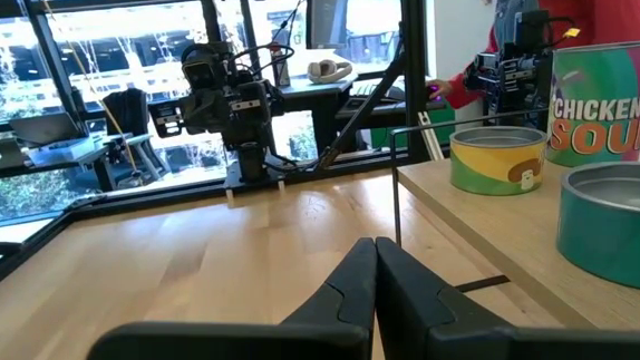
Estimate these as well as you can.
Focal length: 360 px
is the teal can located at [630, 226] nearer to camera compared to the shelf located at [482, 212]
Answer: yep
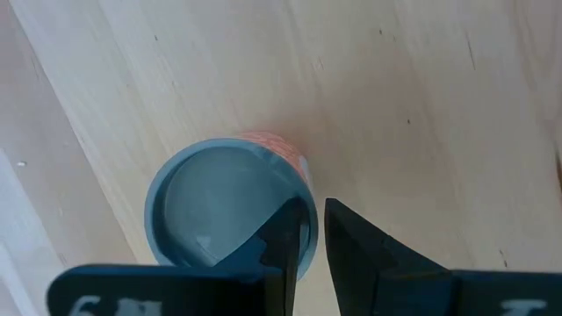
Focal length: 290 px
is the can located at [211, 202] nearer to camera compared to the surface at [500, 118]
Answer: yep
